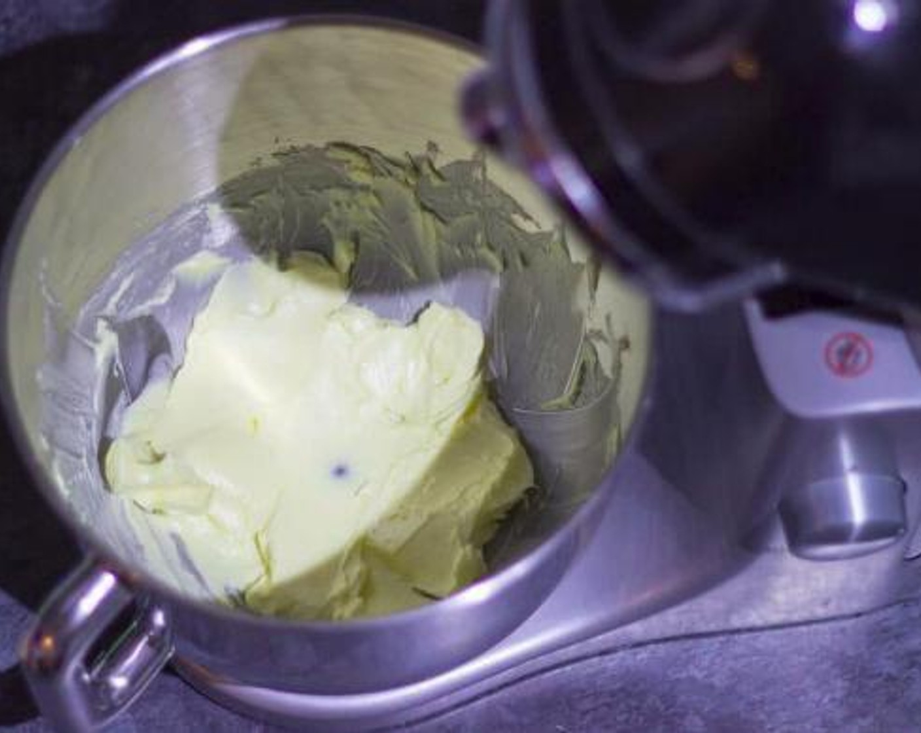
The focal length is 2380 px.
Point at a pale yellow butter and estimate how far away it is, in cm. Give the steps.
Location: (322, 448)
Edge pixels: (127, 411), (528, 485)
Size in the image = √((528 - 127)² + (485 - 411)²) = 408 px
Actual size ≈ 15.8 cm
Depth = focal length · actual size / size in the image = 2380 · 15.8 / 408 = 92.2 cm
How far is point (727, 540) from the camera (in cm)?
85.3
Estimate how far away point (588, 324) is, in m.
0.892
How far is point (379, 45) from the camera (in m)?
0.849
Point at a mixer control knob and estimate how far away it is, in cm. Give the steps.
Location: (844, 516)
Edge pixels: (783, 527), (904, 503)
Size in the image = √((904 - 783)² + (527 - 503)²) = 123 px
Actual size ≈ 4.2 cm
Depth = focal length · actual size / size in the image = 2380 · 4.2 / 123 = 81.3 cm
